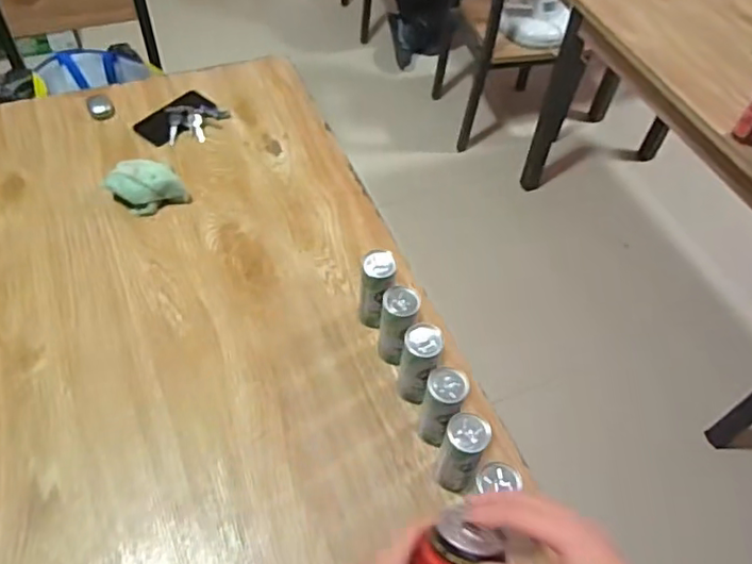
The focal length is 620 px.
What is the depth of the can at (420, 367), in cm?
85.5
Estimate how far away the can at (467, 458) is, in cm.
78.2
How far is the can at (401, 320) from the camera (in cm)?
89.0
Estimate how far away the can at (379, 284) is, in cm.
91.9
